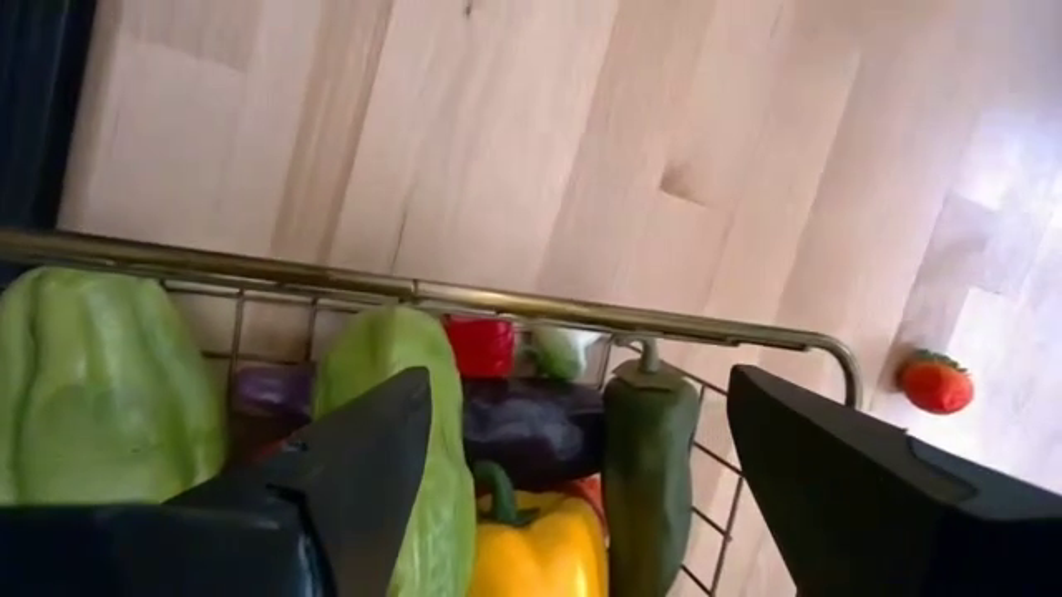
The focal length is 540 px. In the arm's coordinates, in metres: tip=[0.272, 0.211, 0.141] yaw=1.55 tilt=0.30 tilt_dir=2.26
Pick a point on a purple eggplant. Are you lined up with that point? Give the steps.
Purple eggplant: at (531, 422)
Going straight down, the gripper lands at: (478, 285)
Error right in the picture ≈ 0.017 m
Error up in the picture ≈ -0.053 m
Picture right, in the arm's axes = (cos(yaw), sin(yaw)) = (cos(1.55), sin(1.55)) = (0.021, 1.000)
Picture up, in the arm's axes = (-sin(yaw), cos(yaw)) = (-1.000, 0.021)
Move = error right · picture right + error up · picture up = 0.017 · (0.021, 1.000) + (-0.053) · (-1.000, 0.021) = (0.053, 0.016) m
Target = tip + move = (0.272, 0.211) + (0.053, 0.016) = (0.325, 0.227) m
Distance to move = √(0.053² + 0.016²) = 0.055 m
Lined up (within 0.02 m)? 0.055 ≥ 0.02, so no
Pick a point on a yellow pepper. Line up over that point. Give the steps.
Yellow pepper: at (531, 548)
Going straight down, the gripper lands at: (478, 285)
Error right in the picture ≈ 0.007 m
Error up in the picture ≈ -0.082 m
Picture right, in the arm's axes = (cos(yaw), sin(yaw)) = (cos(1.55), sin(1.55)) = (0.021, 1.000)
Picture up, in the arm's axes = (-sin(yaw), cos(yaw)) = (-1.000, 0.021)
Move = error right · picture right + error up · picture up = 0.007 · (0.021, 1.000) + (-0.082) · (-1.000, 0.021) = (0.082, 0.005) m
Target = tip + move = (0.272, 0.211) + (0.082, 0.005) = (0.354, 0.216) m
Distance to move = √(0.082² + 0.005²) = 0.082 m
Lined up to begin with (within 0.02 m)? 0.082 ≥ 0.02, so no
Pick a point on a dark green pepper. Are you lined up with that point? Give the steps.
Dark green pepper: at (646, 473)
Going straight down, the gripper lands at: (478, 285)
Error right in the picture ≈ 0.051 m
Error up in the picture ≈ -0.061 m
Picture right, in the arm's axes = (cos(yaw), sin(yaw)) = (cos(1.55), sin(1.55)) = (0.021, 1.000)
Picture up, in the arm's axes = (-sin(yaw), cos(yaw)) = (-1.000, 0.021)
Move = error right · picture right + error up · picture up = 0.051 · (0.021, 1.000) + (-0.061) · (-1.000, 0.021) = (0.062, 0.050) m
Target = tip + move = (0.272, 0.211) + (0.062, 0.050) = (0.334, 0.261) m
Distance to move = √(0.062² + 0.050²) = 0.080 m
Lined up (within 0.02 m)? 0.080 ≥ 0.02, so no
